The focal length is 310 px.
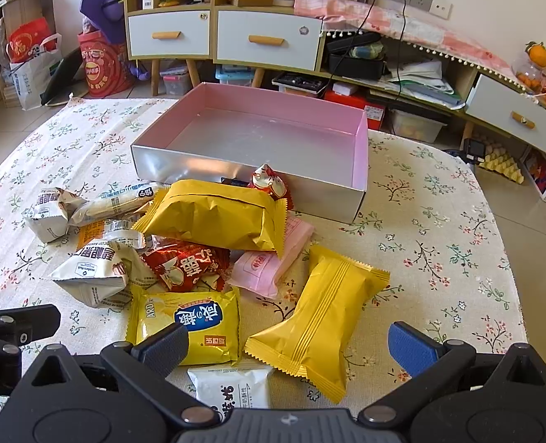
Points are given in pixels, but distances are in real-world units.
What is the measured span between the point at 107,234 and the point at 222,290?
12.6 cm

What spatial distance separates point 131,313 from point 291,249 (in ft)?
0.436

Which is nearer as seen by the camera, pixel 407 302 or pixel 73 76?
pixel 407 302

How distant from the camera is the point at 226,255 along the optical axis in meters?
0.249

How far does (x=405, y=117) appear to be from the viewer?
1033 millimetres

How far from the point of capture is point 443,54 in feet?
2.651

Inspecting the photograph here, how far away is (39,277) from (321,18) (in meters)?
1.012

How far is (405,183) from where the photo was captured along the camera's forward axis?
0.372m

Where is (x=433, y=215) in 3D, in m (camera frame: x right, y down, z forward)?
(0.191, -0.010, 0.334)

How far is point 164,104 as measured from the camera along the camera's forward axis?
1.583 ft

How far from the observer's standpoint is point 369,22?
2.689 feet

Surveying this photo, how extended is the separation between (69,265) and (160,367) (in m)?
0.160

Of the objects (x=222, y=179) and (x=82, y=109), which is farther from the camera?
(x=82, y=109)

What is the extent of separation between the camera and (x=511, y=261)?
73.0cm

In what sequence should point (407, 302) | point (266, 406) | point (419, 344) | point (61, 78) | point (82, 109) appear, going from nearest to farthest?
point (419, 344) < point (266, 406) < point (407, 302) < point (82, 109) < point (61, 78)

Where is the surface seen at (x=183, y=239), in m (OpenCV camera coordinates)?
(-0.069, 0.013, 0.231)

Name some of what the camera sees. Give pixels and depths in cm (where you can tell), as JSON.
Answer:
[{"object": "empty pink box", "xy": [357, 154]}, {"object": "snacks", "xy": [208, 220], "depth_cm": 22.0}]

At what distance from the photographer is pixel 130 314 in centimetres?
19.9
